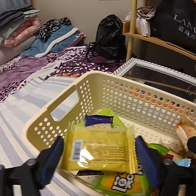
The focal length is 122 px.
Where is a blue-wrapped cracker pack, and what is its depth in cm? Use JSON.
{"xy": [99, 120], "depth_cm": 21.2}
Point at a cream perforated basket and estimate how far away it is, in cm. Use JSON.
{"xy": [139, 100], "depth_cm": 22.8}
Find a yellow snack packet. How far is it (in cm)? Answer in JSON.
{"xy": [100, 149], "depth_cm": 12.2}
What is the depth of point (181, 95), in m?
0.365
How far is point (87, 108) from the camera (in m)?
0.276
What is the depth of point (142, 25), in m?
0.465
